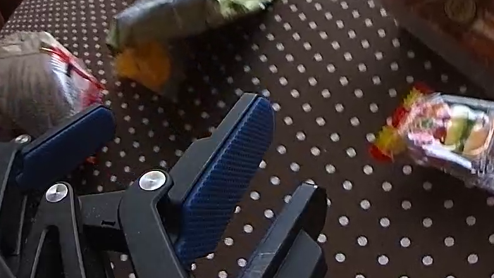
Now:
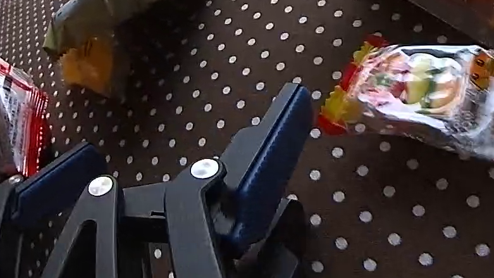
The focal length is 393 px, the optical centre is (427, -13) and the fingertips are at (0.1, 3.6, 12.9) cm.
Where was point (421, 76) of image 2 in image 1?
[458, 123]
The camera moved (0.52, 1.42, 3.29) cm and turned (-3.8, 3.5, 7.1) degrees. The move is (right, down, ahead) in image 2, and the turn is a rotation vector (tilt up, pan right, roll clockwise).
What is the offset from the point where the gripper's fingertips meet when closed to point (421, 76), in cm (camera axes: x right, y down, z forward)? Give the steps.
Same point in image 1: (458, 123)
Lens distortion: too large to triangulate
Depth ~ 11.4 cm
Right of the camera = (x - centre x) * depth / focal length = (421 - 427) * 11.4 / 393 = -0.2 cm
Down from the camera = (y - centre y) * depth / focal length = (76 - (-13)) * 11.4 / 393 = 2.6 cm
From the fingertips = (right, down, depth) - fingertips = (-0.2, 2.6, 11.4) - (0.1, 3.6, 12.9) = (-0.3, -1.0, -1.5) cm
Between the fingers? maybe
